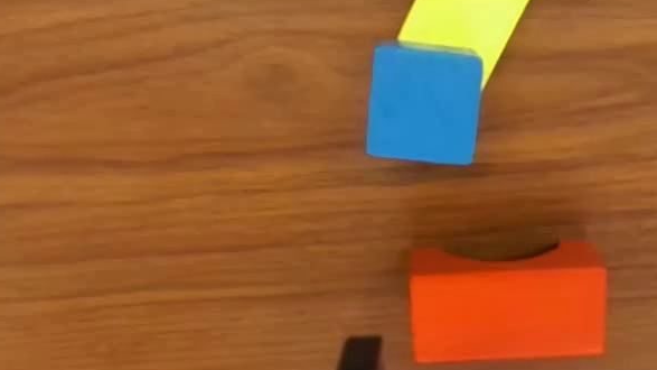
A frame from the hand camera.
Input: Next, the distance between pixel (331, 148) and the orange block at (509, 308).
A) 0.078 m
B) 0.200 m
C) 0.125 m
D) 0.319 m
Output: A
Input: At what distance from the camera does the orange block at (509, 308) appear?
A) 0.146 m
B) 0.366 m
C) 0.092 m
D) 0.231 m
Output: D
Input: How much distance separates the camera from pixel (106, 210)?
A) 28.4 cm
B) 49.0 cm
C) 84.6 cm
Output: A
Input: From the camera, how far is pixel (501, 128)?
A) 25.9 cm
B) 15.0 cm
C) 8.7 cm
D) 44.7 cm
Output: A
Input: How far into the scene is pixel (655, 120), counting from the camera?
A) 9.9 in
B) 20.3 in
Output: A
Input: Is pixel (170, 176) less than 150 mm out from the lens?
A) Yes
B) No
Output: B
